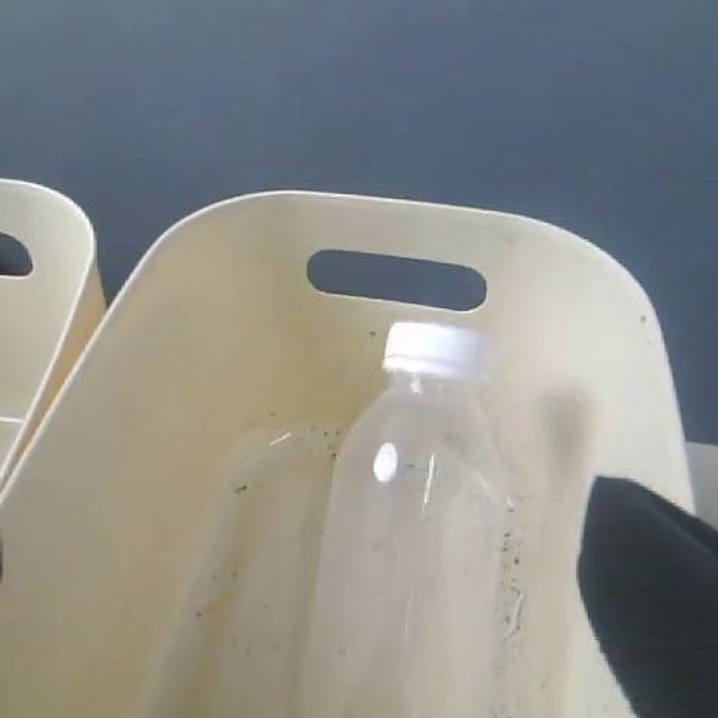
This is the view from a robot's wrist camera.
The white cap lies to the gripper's right.
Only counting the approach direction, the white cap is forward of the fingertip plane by 18.3 cm.
